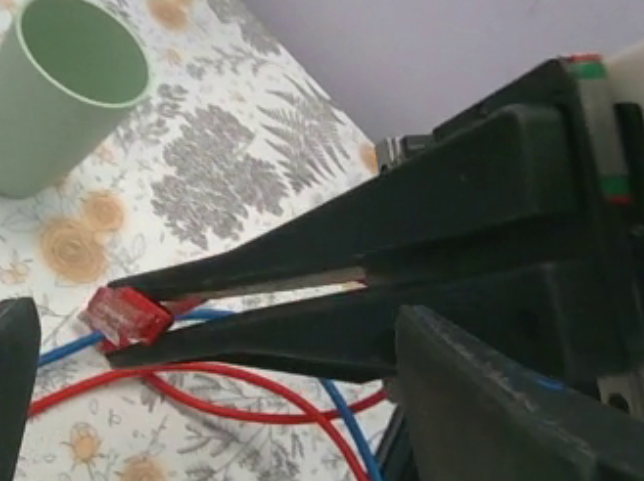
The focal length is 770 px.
Looking at this frame, how far are the fingertips from the green cup near (55, 92)?

About 248 millimeters from the green cup near (55, 92).

